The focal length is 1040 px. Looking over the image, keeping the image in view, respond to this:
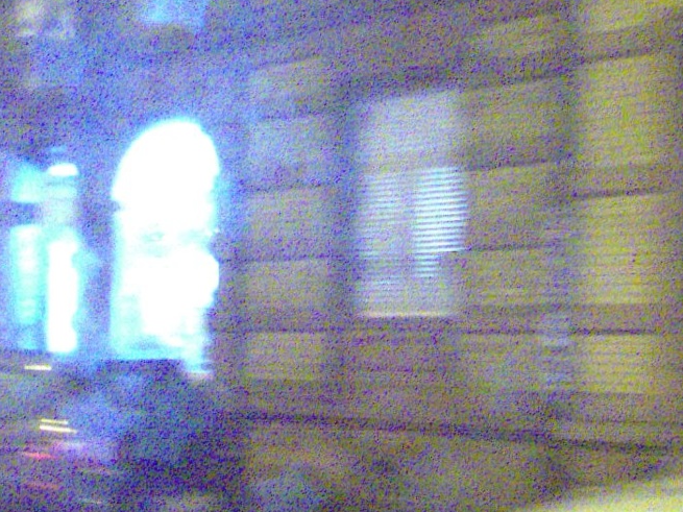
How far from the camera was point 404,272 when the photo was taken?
996 cm

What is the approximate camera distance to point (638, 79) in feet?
28.6

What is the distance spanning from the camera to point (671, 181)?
8586 millimetres

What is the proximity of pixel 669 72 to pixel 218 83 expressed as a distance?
4.28m

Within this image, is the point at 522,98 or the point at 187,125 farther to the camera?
the point at 187,125

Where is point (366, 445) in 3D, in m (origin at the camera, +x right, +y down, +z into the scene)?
(0.21, 1.68, 9.60)

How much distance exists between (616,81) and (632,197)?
36.0 inches

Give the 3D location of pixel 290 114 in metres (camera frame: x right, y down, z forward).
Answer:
(-0.52, -1.34, 10.35)

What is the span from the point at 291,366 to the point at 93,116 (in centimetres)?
374

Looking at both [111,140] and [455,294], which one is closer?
[455,294]

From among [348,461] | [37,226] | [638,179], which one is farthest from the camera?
[37,226]

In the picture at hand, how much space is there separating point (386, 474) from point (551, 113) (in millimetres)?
3332

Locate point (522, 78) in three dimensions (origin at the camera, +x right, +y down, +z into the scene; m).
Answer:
(1.47, -1.43, 9.19)

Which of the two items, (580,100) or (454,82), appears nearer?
(580,100)

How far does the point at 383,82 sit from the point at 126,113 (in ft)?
9.78

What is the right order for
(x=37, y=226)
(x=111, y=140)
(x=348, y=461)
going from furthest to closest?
(x=37, y=226), (x=111, y=140), (x=348, y=461)

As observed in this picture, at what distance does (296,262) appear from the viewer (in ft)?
33.6

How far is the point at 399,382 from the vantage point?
31.7ft

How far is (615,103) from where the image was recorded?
8.85 metres

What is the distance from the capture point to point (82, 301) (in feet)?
37.7

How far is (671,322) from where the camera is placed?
847cm

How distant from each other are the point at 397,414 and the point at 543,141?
2566 millimetres

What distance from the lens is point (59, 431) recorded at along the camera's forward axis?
5474 mm
